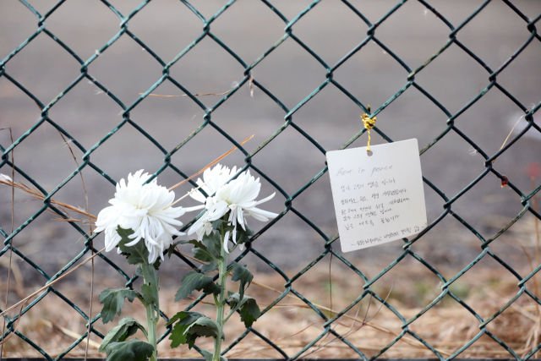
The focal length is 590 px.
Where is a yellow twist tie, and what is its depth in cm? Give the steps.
Location: (368, 125)
Endpoints: (368, 106), (369, 150)
Apparent span = sqrt((369 - 368)^2 + (150 - 106)^2) = 44 px
Real span ≈ 5.6 cm
Distance = focal length * real span / apparent span = 590 * 5.6 / 44 = 75.1 cm
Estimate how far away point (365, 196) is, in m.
0.79
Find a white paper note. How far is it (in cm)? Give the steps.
Location: (377, 194)
Endpoints: (366, 247), (388, 144)
Apparent span = sqrt((388 - 366)^2 + (247 - 144)^2) = 105 px
Real span ≈ 14.1 cm
Distance = focal length * real span / apparent span = 590 * 14.1 / 105 = 79.2 cm
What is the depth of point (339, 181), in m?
0.77
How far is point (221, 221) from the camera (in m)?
0.69
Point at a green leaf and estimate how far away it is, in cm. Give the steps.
Location: (183, 327)
Endpoints: (173, 347), (193, 312)
Apparent span = sqrt((193 - 173)^2 + (347 - 312)^2) = 40 px
Real span ≈ 4.7 cm
Distance = focal length * real span / apparent span = 590 * 4.7 / 40 = 69.3 cm
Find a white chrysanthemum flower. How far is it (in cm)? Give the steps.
Location: (141, 215)
Endpoints: (109, 200), (184, 233)
Apparent span = sqrt((184 - 109)^2 + (233 - 200)^2) = 82 px
Real span ≈ 9.2 cm
Distance = focal length * real span / apparent span = 590 * 9.2 / 82 = 66.2 cm
